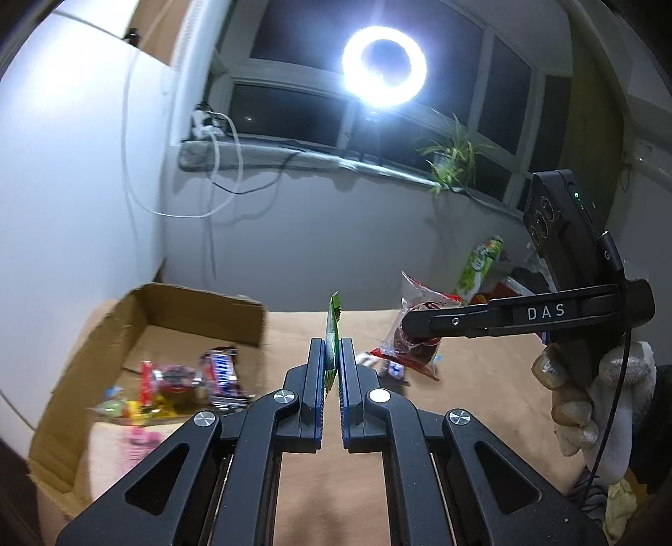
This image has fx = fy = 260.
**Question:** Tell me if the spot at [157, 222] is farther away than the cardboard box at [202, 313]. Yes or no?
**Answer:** yes

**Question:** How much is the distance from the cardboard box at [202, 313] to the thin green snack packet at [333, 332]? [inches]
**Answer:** ~8.1 in

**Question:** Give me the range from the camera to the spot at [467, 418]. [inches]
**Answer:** ~2.5 in

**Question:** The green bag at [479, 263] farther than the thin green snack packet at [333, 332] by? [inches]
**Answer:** ~31.7 in

